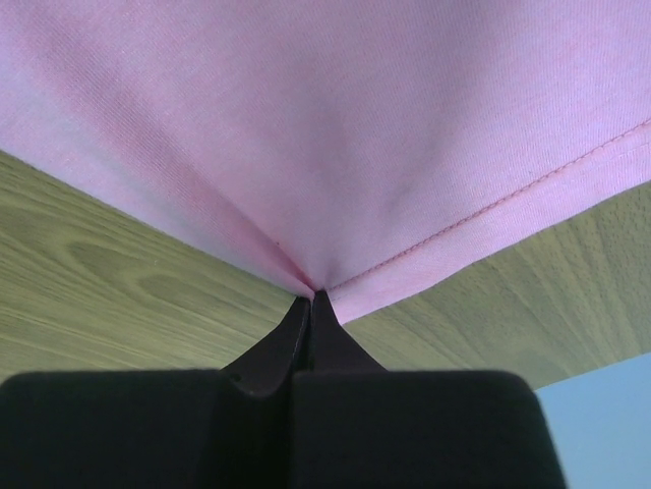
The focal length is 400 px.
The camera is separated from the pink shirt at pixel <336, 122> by 9.6 cm.
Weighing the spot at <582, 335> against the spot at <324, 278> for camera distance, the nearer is the spot at <324, 278>.
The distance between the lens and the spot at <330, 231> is 12.3 cm.
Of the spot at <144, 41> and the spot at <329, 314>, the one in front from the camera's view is the spot at <144, 41>.
